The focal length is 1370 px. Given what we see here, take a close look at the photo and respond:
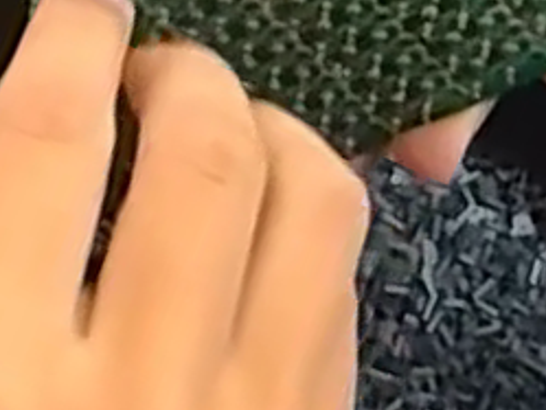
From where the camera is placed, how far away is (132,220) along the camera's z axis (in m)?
0.192

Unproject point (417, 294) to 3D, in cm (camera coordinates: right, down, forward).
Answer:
(3.4, 2.1, 32.8)

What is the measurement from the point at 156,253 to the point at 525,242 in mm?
164

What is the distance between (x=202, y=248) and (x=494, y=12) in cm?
8.1

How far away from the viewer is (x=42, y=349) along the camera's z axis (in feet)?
0.593

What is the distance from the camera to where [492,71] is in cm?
25.1

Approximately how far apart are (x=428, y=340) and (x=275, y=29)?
10.7 cm

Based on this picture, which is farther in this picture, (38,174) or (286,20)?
(286,20)

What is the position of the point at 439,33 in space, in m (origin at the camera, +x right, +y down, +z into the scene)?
(0.030, -0.031, 0.246)

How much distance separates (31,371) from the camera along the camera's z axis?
179mm

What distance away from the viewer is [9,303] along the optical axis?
18.3 centimetres

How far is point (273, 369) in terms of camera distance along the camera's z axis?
20.0 centimetres

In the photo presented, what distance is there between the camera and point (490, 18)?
0.793 feet

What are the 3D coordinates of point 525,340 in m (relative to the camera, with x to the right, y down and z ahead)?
(0.059, 0.032, 0.327)

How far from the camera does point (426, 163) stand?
0.265 m

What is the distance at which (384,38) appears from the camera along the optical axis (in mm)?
248

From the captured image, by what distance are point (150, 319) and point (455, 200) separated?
0.164 metres

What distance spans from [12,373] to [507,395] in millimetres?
172
